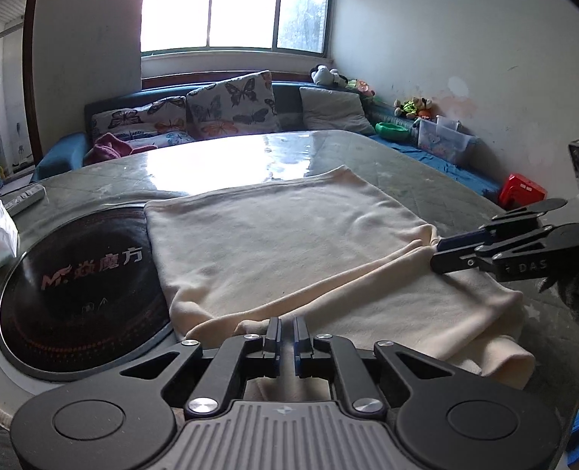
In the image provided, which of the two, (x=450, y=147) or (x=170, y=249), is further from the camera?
(x=450, y=147)

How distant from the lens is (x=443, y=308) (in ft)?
0.631

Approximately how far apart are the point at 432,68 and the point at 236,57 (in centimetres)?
170.8

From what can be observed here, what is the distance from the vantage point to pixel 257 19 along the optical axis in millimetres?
2188

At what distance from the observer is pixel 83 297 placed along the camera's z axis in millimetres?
185

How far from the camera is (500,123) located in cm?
148.3

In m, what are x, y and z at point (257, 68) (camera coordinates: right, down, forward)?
(-0.304, -1.614, 2.368)

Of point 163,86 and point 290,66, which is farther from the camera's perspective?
point 290,66

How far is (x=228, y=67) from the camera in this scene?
2.228 m

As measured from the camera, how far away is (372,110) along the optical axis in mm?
2265

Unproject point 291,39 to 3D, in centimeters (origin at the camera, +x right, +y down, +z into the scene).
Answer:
(2.7, -208.4, 247.1)

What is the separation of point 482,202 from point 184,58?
8.160ft

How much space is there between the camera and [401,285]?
213mm

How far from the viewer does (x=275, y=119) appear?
186.6 centimetres

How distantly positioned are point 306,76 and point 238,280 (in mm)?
2635

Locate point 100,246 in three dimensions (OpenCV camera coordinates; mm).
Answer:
(-192, 8, 242)

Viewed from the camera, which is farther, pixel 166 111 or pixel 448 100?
pixel 448 100

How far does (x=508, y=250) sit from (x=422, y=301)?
0.080 meters

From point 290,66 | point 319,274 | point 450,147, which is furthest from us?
point 290,66

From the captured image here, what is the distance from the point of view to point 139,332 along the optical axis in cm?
16.8

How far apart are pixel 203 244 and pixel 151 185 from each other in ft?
0.581

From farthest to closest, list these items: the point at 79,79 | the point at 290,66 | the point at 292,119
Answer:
the point at 290,66
the point at 292,119
the point at 79,79

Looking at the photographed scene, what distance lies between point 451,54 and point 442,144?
806 mm
